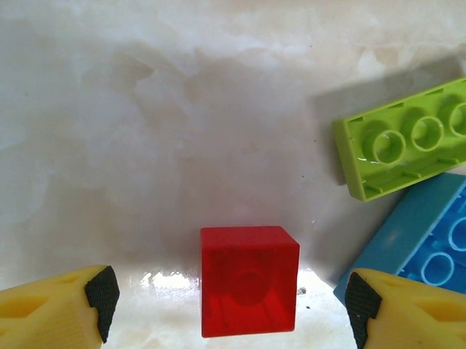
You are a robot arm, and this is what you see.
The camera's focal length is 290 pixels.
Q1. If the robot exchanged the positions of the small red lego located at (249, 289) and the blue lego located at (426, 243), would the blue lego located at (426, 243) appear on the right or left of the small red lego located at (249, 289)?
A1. left

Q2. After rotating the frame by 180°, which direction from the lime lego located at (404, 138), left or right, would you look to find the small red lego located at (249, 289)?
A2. right

